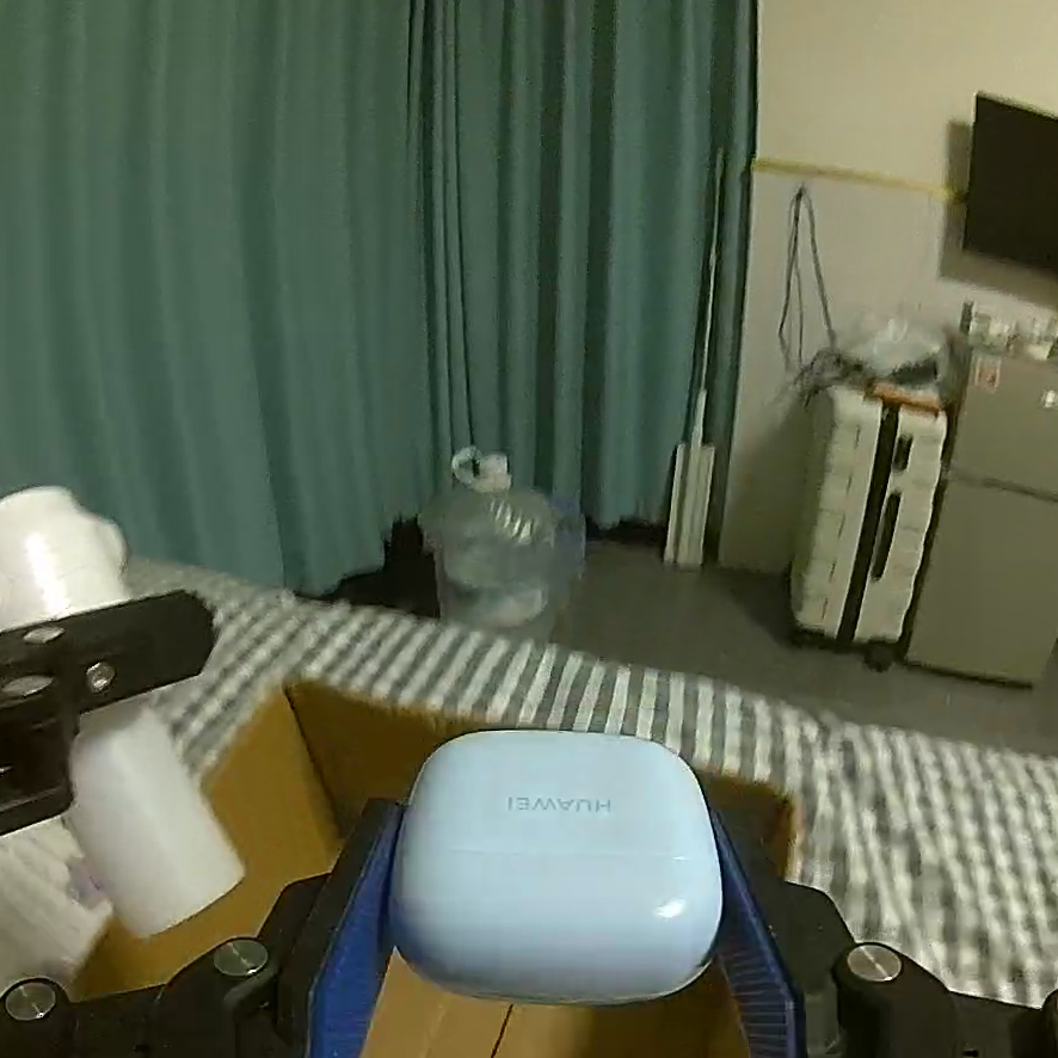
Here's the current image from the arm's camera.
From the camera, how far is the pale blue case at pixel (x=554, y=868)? About 9.3 cm
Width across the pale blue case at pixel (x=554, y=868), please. About 4.4 cm
